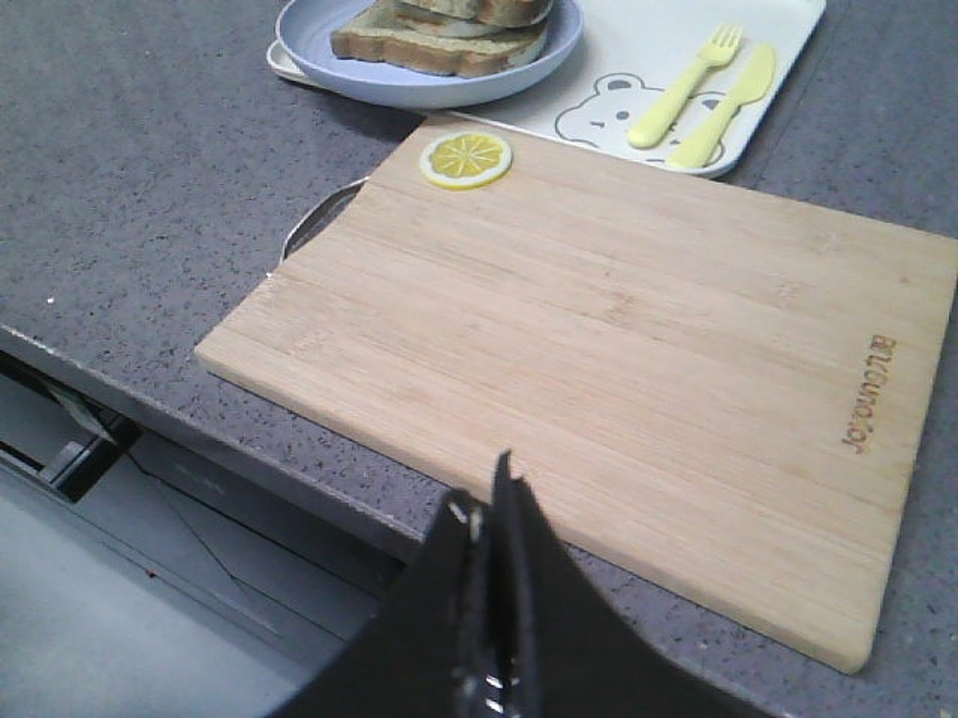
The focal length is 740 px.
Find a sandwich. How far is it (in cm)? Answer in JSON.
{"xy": [467, 38], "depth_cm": 52.8}
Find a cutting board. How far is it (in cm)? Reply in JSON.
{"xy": [699, 359], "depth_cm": 35.1}
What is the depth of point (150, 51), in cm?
63.7
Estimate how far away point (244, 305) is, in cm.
40.0
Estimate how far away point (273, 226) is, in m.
0.470
